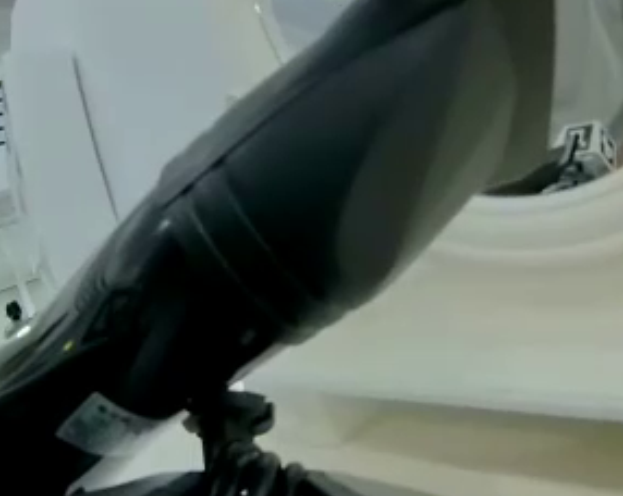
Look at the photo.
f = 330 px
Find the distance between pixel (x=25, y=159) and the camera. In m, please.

0.785 m

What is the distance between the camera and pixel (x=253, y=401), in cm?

10.9 cm

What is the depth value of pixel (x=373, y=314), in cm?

35.9 cm

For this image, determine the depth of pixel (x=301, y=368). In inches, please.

11.8 in

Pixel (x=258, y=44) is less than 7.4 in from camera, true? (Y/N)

N

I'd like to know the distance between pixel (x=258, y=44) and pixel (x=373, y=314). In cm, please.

35.3 cm

